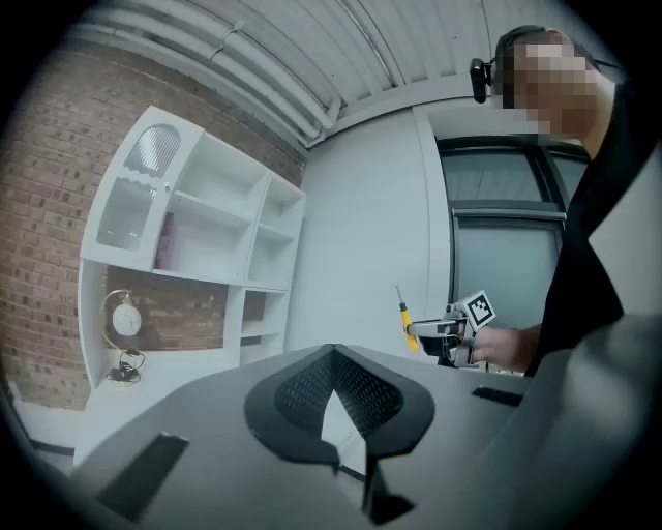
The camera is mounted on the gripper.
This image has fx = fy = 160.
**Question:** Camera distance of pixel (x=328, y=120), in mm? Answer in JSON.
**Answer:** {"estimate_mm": 952}

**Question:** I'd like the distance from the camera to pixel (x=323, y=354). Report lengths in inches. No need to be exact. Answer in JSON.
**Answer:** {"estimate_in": 4}

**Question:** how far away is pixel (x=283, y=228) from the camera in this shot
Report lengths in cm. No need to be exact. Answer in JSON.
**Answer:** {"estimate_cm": 107}

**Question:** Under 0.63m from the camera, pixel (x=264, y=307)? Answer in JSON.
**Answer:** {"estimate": false}

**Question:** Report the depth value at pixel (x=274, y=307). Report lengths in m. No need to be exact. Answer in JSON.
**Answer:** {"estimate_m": 0.98}

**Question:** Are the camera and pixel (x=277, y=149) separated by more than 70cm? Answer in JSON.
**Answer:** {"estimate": true}

